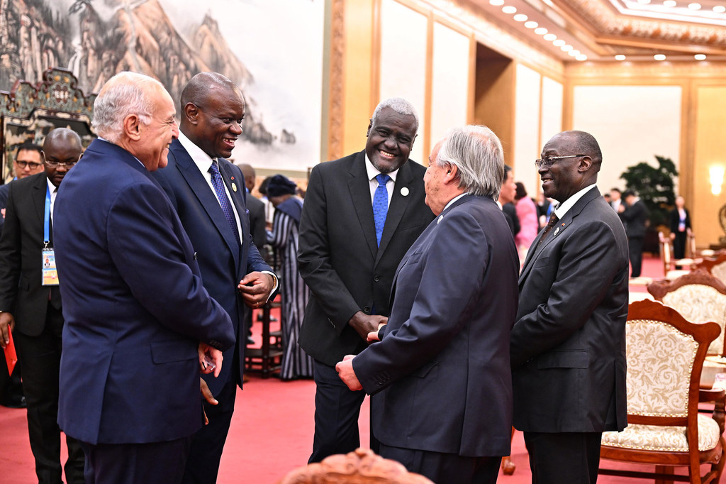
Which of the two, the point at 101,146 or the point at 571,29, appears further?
the point at 571,29

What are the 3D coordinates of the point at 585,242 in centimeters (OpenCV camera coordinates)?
(79, 0, 270)

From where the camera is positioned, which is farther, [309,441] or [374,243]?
[309,441]

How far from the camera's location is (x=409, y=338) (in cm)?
216

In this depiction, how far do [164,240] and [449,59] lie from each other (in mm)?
14182

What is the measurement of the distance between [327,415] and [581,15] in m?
16.4

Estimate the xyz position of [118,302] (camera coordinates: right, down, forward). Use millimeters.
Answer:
(-667, 165, 2074)

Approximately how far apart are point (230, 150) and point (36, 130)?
476 cm

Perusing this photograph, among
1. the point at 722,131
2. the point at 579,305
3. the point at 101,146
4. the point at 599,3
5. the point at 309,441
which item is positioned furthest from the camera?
the point at 722,131

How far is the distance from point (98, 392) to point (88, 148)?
0.69m

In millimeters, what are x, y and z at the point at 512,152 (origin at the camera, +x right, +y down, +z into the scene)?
(3660, -2189, 18594)

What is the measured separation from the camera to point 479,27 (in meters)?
16.7

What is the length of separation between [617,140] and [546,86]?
133 inches

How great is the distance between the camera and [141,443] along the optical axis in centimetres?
212

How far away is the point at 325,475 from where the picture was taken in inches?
53.1

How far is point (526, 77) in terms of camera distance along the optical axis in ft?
64.0

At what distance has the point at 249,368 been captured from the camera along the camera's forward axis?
7.23 meters

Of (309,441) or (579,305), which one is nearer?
(579,305)

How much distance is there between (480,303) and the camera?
2.23m

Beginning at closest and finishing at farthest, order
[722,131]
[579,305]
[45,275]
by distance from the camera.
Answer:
[579,305] < [45,275] < [722,131]

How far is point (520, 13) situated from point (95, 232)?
16.0m

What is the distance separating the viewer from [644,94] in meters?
22.5

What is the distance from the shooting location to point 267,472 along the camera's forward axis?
4.32m
